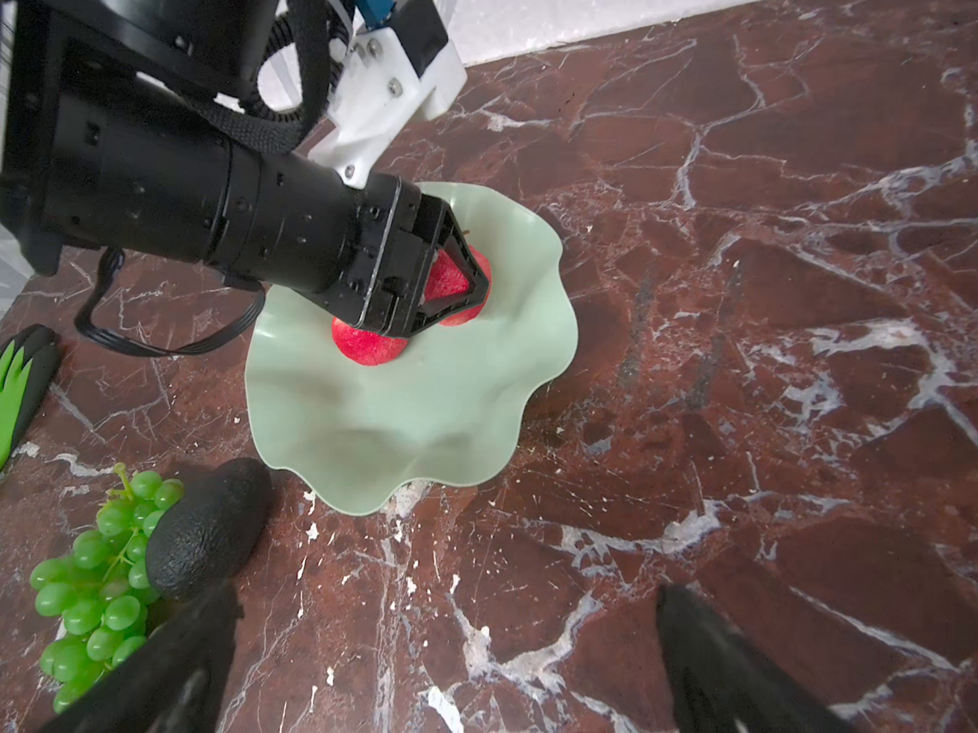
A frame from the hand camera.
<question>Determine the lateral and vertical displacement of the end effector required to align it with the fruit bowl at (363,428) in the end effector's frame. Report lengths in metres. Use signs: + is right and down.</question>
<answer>-0.054, 0.092</answer>
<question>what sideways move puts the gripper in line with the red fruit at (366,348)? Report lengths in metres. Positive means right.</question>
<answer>-0.050</answer>
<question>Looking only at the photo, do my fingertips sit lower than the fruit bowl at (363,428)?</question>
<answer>yes</answer>
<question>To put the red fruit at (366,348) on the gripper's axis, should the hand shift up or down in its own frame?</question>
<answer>down</answer>
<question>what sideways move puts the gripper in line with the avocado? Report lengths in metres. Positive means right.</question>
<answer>-0.147</answer>
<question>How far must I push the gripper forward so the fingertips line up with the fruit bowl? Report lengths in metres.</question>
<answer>0.194</answer>
